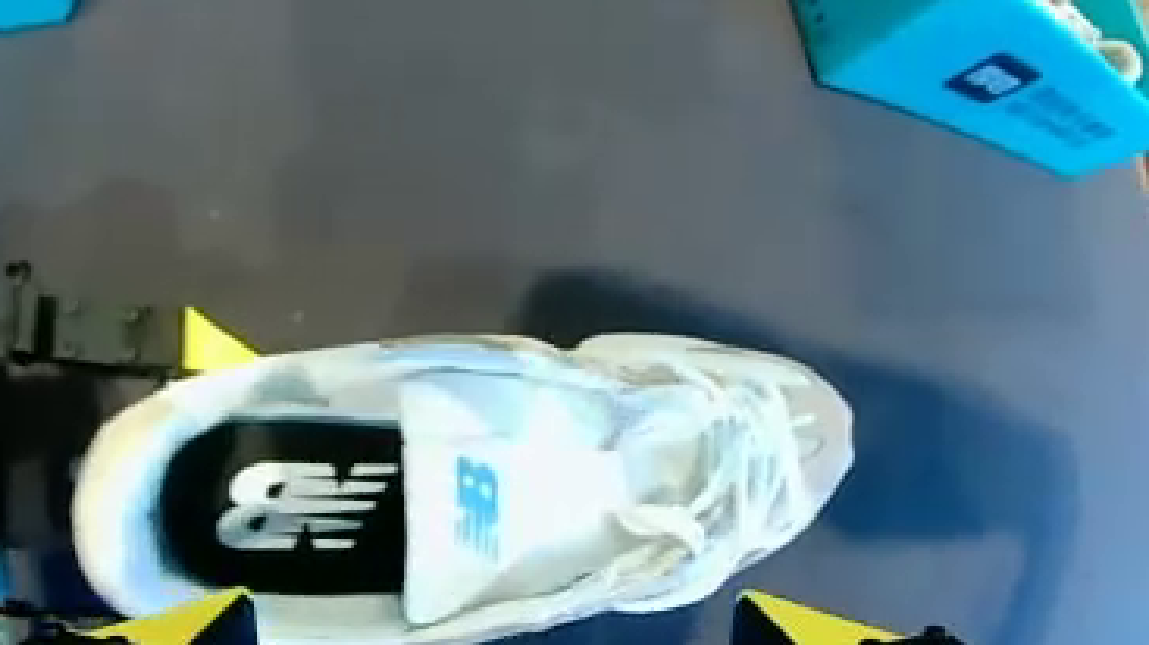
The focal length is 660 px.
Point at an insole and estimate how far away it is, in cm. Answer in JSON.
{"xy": [277, 502], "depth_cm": 20.3}
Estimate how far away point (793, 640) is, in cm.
8.1
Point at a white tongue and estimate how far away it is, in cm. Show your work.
Position in the image: (511, 471)
Opposite edges: (515, 379), (518, 595)
Size in the image = sqrt((518 - 515)^2 + (595 - 379)^2) = 216 px
Real size: about 5.7 cm
Distance from the camera = focal length * real size / size in the image = 660 * 5.7 / 216 = 17.4 cm
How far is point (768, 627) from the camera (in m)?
0.089
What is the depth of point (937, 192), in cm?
36.0
